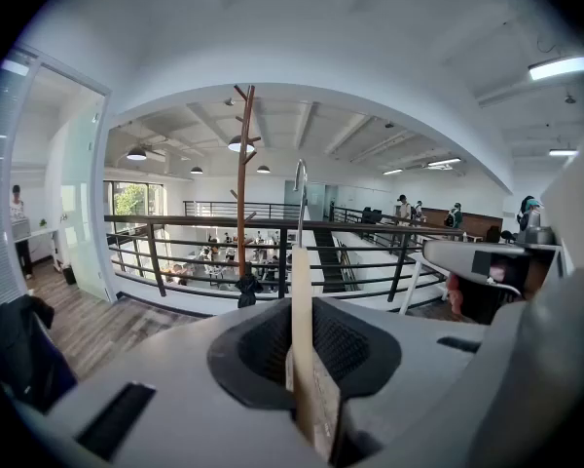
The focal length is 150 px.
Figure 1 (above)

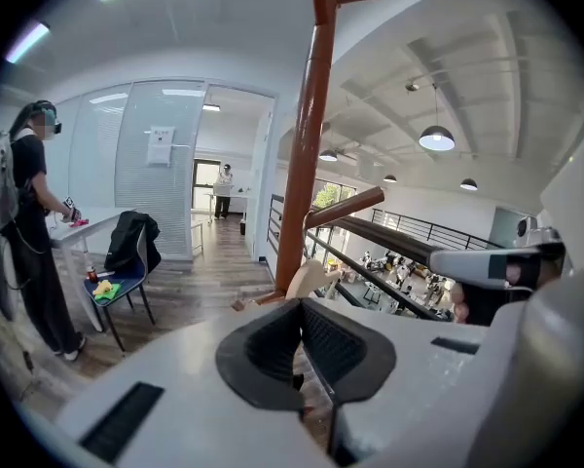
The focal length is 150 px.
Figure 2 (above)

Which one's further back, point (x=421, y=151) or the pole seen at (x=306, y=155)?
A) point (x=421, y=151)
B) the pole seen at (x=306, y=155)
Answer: A) point (x=421, y=151)
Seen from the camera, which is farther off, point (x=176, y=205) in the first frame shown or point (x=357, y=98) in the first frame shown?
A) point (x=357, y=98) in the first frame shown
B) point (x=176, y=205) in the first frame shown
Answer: B) point (x=176, y=205) in the first frame shown
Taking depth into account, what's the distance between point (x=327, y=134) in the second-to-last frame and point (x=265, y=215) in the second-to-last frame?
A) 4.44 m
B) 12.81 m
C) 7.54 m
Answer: A) 4.44 m
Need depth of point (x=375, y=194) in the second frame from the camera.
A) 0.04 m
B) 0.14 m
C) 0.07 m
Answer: B) 0.14 m
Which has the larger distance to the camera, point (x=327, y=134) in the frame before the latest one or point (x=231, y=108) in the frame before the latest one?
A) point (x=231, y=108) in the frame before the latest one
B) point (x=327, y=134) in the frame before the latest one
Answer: B) point (x=327, y=134) in the frame before the latest one
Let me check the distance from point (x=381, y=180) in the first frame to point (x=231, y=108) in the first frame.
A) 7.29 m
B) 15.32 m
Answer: A) 7.29 m
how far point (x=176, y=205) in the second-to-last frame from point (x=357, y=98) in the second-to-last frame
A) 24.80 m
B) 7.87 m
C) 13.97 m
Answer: B) 7.87 m
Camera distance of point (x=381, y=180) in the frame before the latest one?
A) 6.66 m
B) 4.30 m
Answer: A) 6.66 m
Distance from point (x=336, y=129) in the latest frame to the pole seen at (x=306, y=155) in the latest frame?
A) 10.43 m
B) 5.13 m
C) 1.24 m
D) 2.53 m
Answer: B) 5.13 m
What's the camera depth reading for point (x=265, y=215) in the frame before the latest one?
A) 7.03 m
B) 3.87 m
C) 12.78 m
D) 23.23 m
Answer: A) 7.03 m
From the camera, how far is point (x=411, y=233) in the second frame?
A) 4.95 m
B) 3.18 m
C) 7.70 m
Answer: A) 4.95 m
